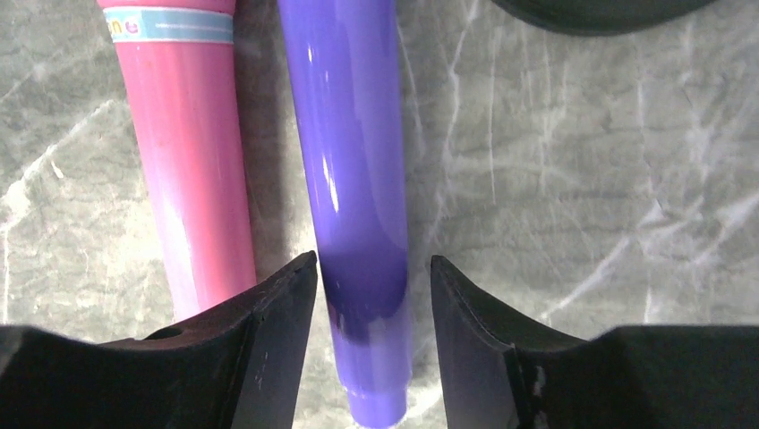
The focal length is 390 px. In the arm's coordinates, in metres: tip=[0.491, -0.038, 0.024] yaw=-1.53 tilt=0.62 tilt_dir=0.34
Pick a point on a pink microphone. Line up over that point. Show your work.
Pink microphone: pixel (169, 33)
Spot straight below the gripper: (371, 261)
Gap right in the image ≈ -0.054 m
Gap up in the image ≈ 0.078 m
Image right, in the arm's axes = (cos(yaw), sin(yaw)) = (cos(-1.53), sin(-1.53)) = (0.041, -0.999)
Image up, in the arm's axes = (-sin(yaw), cos(yaw)) = (0.999, 0.041)
Move = gap right × image right + gap up × image up = -0.054 × (0.041, -0.999) + 0.078 × (0.999, 0.041) = (0.076, 0.057) m
Goal = tip + move = (0.491, -0.038) + (0.076, 0.057) = (0.567, 0.019) m
Length of the move = √(0.076² + 0.057²) = 0.095 m
Lined up before moving (within 0.02 m)? 0.095 ≥ 0.02, so no
